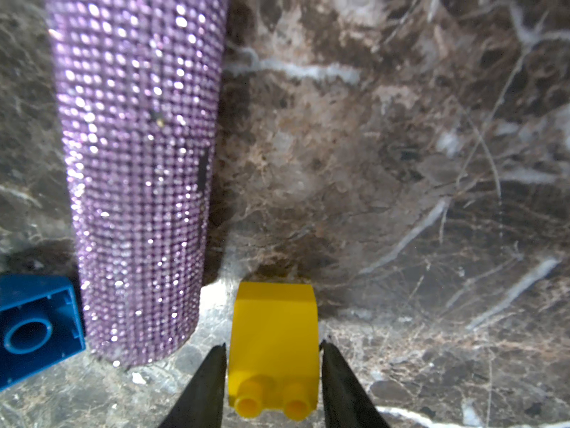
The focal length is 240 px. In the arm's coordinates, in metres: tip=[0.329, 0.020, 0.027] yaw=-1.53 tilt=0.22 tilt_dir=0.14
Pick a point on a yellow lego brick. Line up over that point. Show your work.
Yellow lego brick: at (274, 364)
Going straight down, the gripper lands at: (271, 357)
Gap right in the picture: about 0.001 m
Gap up in the picture: about 0.007 m (measured parallel to the ground, though from here the point appears below the landing spot)
Picture right, in the arm's axes = (cos(yaw), sin(yaw)) = (cos(-1.53), sin(-1.53)) = (0.041, -0.999)
Picture up, in the arm's axes = (-sin(yaw), cos(yaw)) = (0.999, 0.041)
Move = gap right * picture right + gap up * picture up = 0.001 * (0.041, -0.999) + 0.007 * (0.999, 0.041) = (0.007, -0.001) m
Target = tip + move = (0.329, 0.020) + (0.007, -0.001) = (0.336, 0.019) m
Length of the move = sqrt(0.007^2 + (-0.001)^2) = 0.007 m
Lined up to begin with (within 0.02 m)? 0.007 < 0.02, so yes
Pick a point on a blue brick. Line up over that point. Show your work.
Blue brick: at (17, 327)
Going straight down, the gripper lands at: (271, 357)
Gap right in the picture: about -0.099 m
Gap up in the picture: about 0.011 m
Picture right, in the arm's axes = (cos(yaw), sin(yaw)) = (cos(-1.53), sin(-1.53)) = (0.041, -0.999)
Picture up, in the arm's axes = (-sin(yaw), cos(yaw)) = (0.999, 0.041)
Move = gap right * picture right + gap up * picture up = -0.099 * (0.041, -0.999) + 0.011 * (0.999, 0.041) = (0.007, 0.099) m
Target = tip + move = (0.329, 0.020) + (0.007, 0.099) = (0.336, 0.119) m
Length of the move = sqrt(0.007^2 + 0.099^2) = 0.099 m
Lined up to begin with (within 0.02 m)? 0.099 >= 0.02, so no
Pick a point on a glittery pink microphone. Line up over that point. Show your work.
Glittery pink microphone: at (138, 52)
Going straight down, the gripper lands at: (271, 357)
Gap right in the picture: about -0.026 m
Gap up in the picture: about 0.091 m
Picture right, in the arm's axes = (cos(yaw), sin(yaw)) = (cos(-1.53), sin(-1.53)) = (0.041, -0.999)
Picture up, in the arm's axes = (-sin(yaw), cos(yaw)) = (0.999, 0.041)
Move = gap right * picture right + gap up * picture up = -0.026 * (0.041, -0.999) + 0.091 * (0.999, 0.041) = (0.090, 0.030) m
Target = tip + move = (0.329, 0.020) + (0.090, 0.030) = (0.419, 0.050) m
Length of the move = sqrt(0.090^2 + 0.030^2) = 0.095 m
Lined up to begin with (within 0.02 m)? 0.095 >= 0.02, so no
